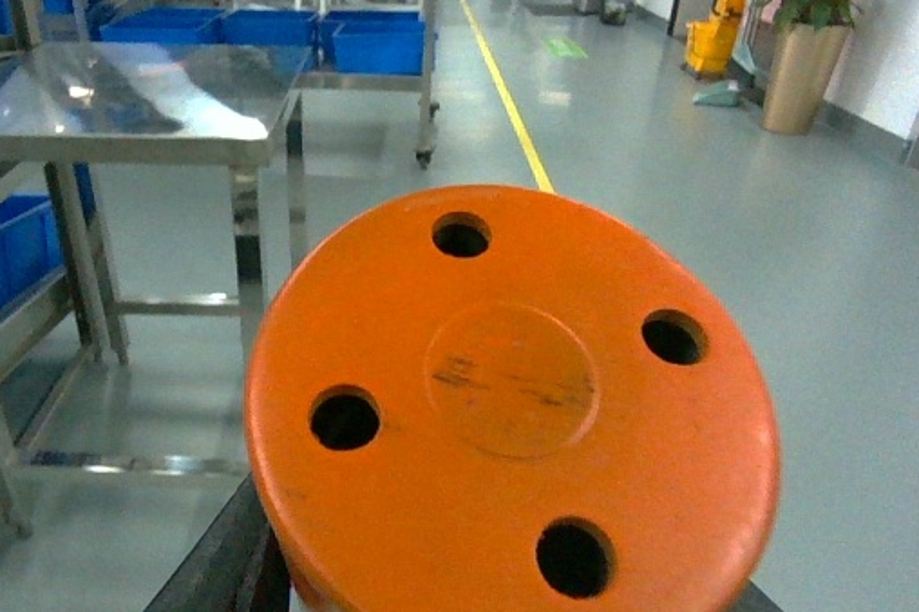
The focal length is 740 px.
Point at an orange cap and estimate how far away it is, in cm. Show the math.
Pixel: (512, 440)
Opposite edges: (263, 324), (762, 547)
Size in the image = √((762 - 263)² + (547 - 324)²) = 547 px
Real size ≈ 4.9 cm
Distance = focal length · real size / size in the image = 740 · 4.9 / 547 = 6.6 cm
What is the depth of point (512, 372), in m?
0.06
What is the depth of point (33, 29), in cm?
143.0
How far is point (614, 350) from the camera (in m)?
0.06
